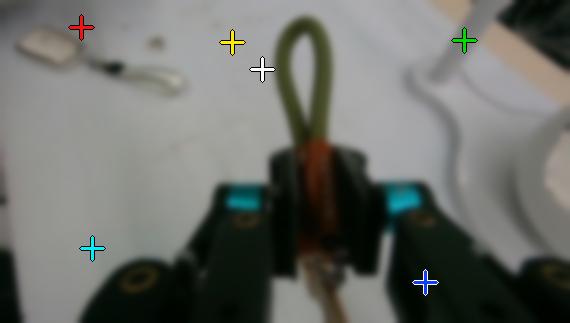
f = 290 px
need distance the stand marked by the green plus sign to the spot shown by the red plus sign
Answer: 0.413 metres
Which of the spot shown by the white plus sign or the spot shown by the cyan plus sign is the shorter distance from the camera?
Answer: The spot shown by the cyan plus sign
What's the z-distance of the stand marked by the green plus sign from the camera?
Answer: 0.251 metres
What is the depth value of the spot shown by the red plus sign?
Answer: 0.346 metres
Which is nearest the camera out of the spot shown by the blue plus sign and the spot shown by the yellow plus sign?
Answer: The spot shown by the blue plus sign
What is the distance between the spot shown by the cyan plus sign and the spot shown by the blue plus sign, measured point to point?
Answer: 0.248 metres
